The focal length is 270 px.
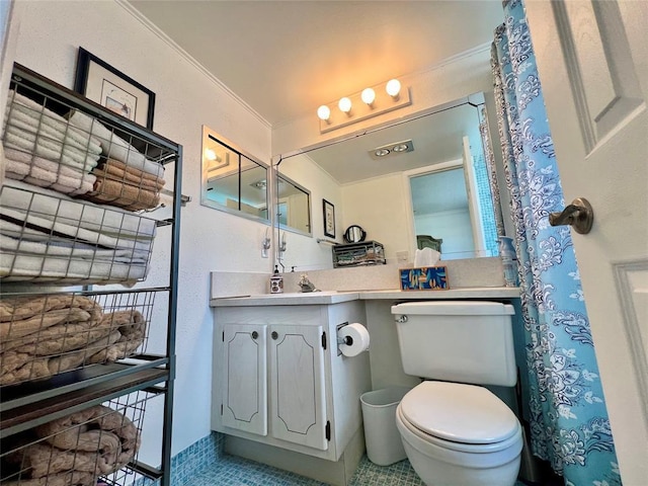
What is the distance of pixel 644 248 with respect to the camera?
350 millimetres

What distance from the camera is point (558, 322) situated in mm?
842

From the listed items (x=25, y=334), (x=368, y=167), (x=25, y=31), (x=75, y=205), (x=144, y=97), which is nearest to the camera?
(x=25, y=334)

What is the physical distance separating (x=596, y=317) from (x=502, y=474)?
680mm

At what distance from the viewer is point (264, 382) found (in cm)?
125

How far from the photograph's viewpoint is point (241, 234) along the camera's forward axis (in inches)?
69.2

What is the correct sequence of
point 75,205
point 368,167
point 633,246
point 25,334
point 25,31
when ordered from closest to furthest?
point 633,246 < point 25,334 < point 75,205 < point 25,31 < point 368,167

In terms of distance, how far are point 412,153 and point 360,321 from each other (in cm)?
114

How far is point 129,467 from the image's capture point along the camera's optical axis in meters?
0.78

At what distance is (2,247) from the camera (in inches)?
20.8

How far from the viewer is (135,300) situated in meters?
1.05

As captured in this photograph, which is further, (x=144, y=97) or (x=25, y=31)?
(x=144, y=97)

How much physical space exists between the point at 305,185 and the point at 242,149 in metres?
0.52

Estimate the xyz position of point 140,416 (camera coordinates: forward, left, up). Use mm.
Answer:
(1037, 713, -674)

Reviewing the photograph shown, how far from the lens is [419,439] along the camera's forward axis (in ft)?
2.83

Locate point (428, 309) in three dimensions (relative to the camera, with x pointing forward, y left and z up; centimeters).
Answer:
(126, -49, -31)

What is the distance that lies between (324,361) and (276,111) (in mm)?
1805

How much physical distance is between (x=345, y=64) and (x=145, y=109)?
1150mm

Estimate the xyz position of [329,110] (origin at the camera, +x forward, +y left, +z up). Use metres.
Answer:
(1.95, -0.04, 0.97)

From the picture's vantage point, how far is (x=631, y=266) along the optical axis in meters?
0.38

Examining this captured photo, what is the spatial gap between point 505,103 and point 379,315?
1254mm

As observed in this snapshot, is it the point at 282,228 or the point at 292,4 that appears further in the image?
the point at 282,228

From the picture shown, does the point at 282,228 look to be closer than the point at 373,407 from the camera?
No
